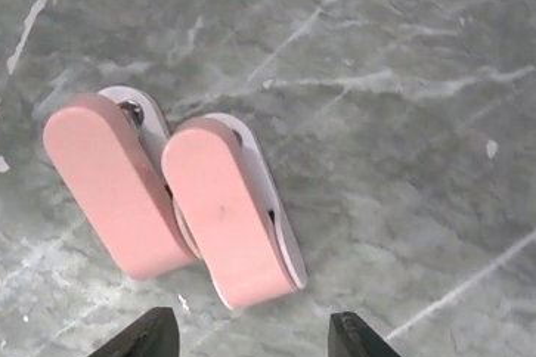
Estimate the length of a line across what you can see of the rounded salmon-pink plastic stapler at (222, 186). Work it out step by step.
Actual span ≈ 6.1 cm
Endpoints: (194, 118), (268, 298)
Apparent span = √((268 - 194)² + (298 - 118)²) = 195 px
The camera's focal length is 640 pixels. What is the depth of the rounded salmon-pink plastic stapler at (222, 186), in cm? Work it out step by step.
Depth = focal length × actual span / apparent span = 640 × 6.1 / 195 = 20.0 cm
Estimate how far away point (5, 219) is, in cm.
24.2
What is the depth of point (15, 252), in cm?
24.5
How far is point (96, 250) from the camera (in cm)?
24.1
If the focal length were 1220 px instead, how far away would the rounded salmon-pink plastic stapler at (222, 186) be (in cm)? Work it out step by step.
Depth = focal length × actual span / apparent span = 1220 × 6.1 / 195 = 38.2 cm
